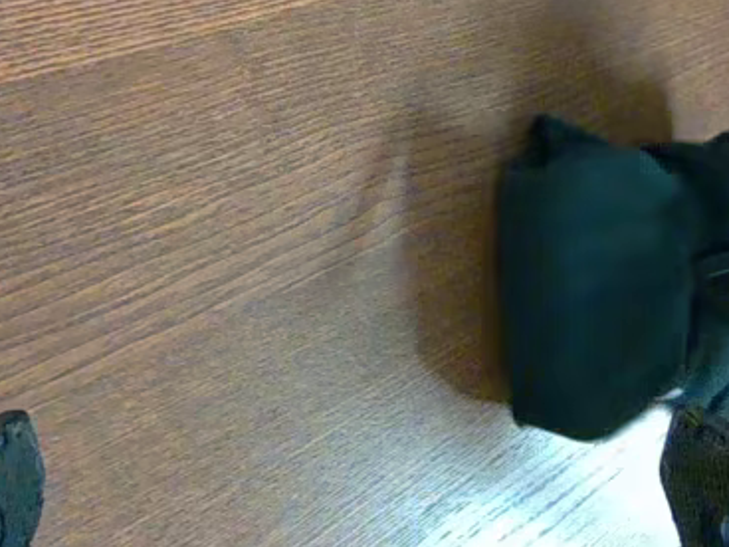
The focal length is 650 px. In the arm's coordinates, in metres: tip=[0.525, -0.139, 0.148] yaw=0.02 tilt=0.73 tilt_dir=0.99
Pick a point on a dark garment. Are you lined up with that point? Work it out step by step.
Dark garment: at (617, 213)
Where the gripper would land, going straight down: (160, 352)
Gap right in the picture ≈ 0.195 m
Gap up in the picture ≈ 0.059 m
Picture right, in the arm's axes = (cos(yaw), sin(yaw)) = (cos(0.02), sin(0.02)) = (1.000, 0.020)
Picture up, in the arm's axes = (-sin(yaw), cos(yaw)) = (-0.020, 1.000)
Move = gap right × picture right + gap up × picture up = 0.195 × (1.000, 0.020) + 0.059 × (-0.020, 1.000) = (0.194, 0.063) m
Target = tip + move = (0.525, -0.139) + (0.194, 0.063) = (0.719, -0.076) m
Length of the move = √(0.194² + 0.063²) = 0.204 m
Lined up (within 0.02 m)? 0.204 ≥ 0.02, so no
